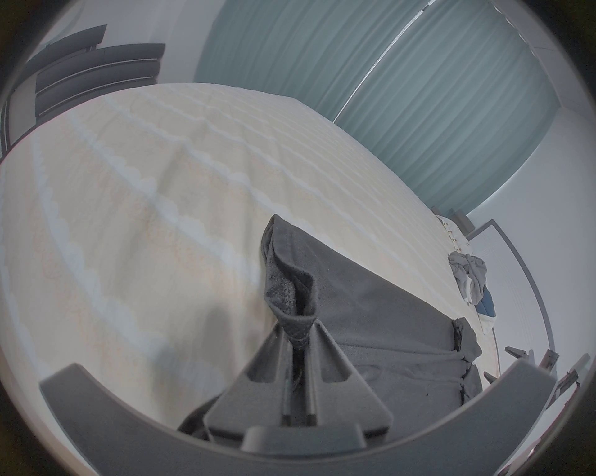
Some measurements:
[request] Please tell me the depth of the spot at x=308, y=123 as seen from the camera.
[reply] 49.2cm
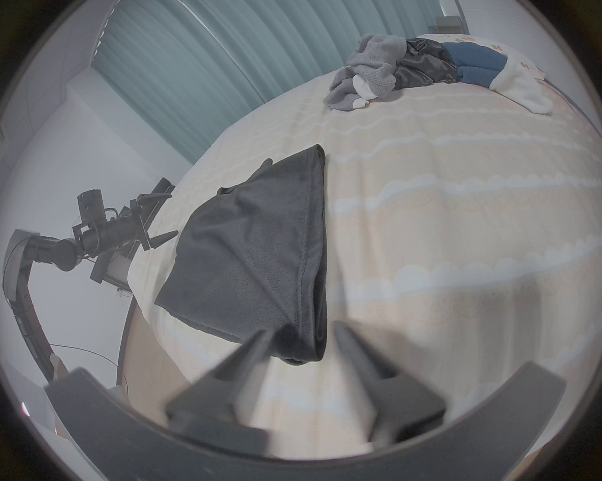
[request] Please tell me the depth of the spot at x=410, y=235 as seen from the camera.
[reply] 10.5cm
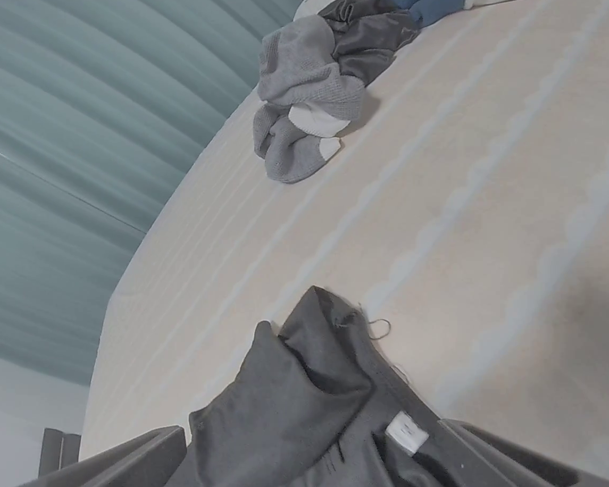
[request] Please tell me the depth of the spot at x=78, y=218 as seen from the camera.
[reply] 130.8cm
